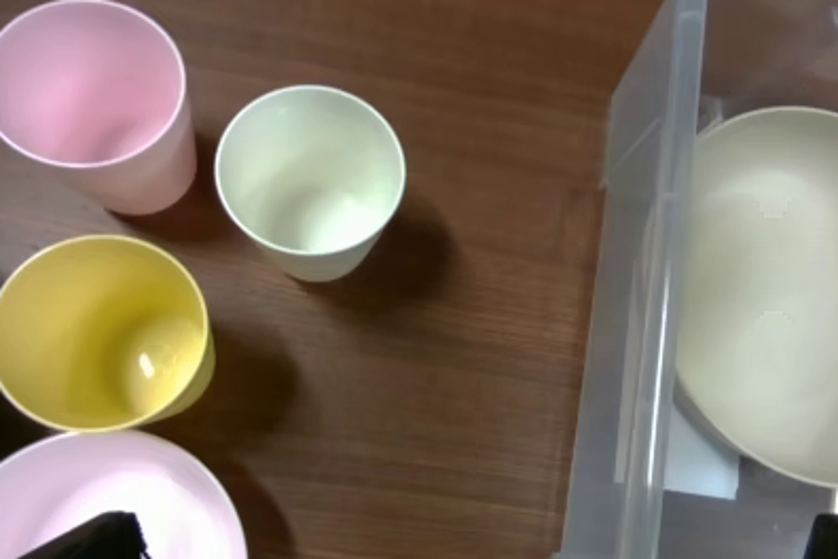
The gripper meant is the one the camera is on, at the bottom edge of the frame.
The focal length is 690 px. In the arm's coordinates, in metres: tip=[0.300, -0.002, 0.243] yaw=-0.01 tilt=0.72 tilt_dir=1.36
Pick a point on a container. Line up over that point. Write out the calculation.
Container: at (826, 15)
Where the gripper would land: (379, 497)
Gap right in the picture ≈ 0.208 m
Gap up in the picture ≈ 0.237 m
Picture right, in the arm's axes = (cos(yaw), sin(yaw)) = (cos(-0.01), sin(-0.01)) = (1.000, -0.010)
Picture up, in the arm's axes = (-sin(yaw), cos(yaw)) = (0.010, 1.000)
Move = gap right × picture right + gap up × picture up = 0.208 × (1.000, -0.010) + 0.237 × (0.010, 1.000) = (0.210, 0.235) m
Target = tip + move = (0.300, -0.002) + (0.210, 0.235) = (0.510, 0.233) m
Distance to move = √(0.210² + 0.235²) = 0.315 m
Lined up before moving (within 0.02 m)? 0.315 ≥ 0.02, so no
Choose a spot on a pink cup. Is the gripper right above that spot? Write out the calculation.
Pink cup: at (83, 98)
Where the gripper would land: (379, 497)
Gap right in the picture ≈ -0.154 m
Gap up in the picture ≈ 0.184 m
Picture right, in the arm's axes = (cos(yaw), sin(yaw)) = (cos(-0.01), sin(-0.01)) = (1.000, -0.010)
Picture up, in the arm's axes = (-sin(yaw), cos(yaw)) = (0.010, 1.000)
Move = gap right × picture right + gap up × picture up = -0.154 × (1.000, -0.010) + 0.184 × (0.010, 1.000) = (-0.152, 0.186) m
Target = tip + move = (0.300, -0.002) + (-0.152, 0.186) = (0.148, 0.184) m
Distance to move = √((-0.152)² + 0.186²) = 0.240 m
Lined up (within 0.02 m)? 0.240 ≥ 0.02, so no
